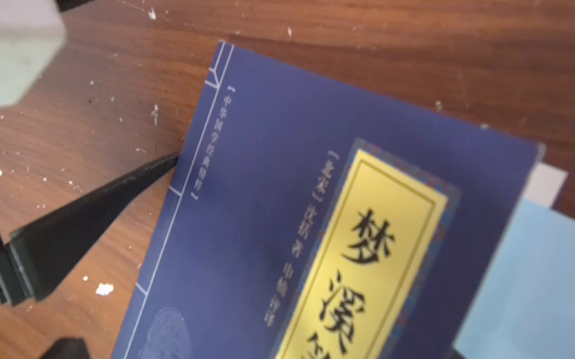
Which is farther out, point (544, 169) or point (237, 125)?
I'd go with point (237, 125).
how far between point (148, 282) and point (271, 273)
8.1 centimeters or so.
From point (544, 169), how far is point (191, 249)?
Looks like 13.4 centimeters.
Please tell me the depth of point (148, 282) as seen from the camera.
Its depth is about 18.6 centimeters.
